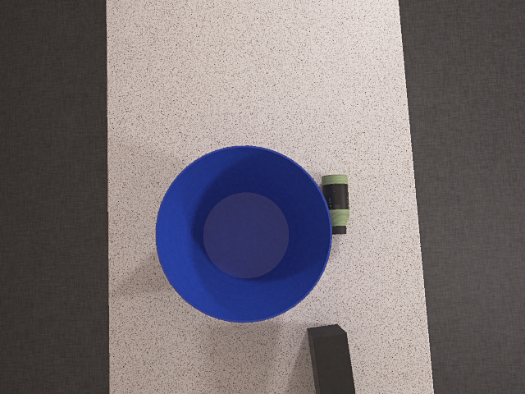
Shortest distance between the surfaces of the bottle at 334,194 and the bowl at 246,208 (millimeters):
41
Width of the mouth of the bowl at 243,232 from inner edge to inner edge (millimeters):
241
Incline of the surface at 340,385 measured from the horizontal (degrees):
0
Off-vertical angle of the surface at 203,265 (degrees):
25
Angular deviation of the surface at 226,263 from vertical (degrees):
90
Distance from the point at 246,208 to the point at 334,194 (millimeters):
148
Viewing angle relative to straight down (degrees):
7
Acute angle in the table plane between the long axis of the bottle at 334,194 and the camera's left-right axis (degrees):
88
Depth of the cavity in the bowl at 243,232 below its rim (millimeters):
123
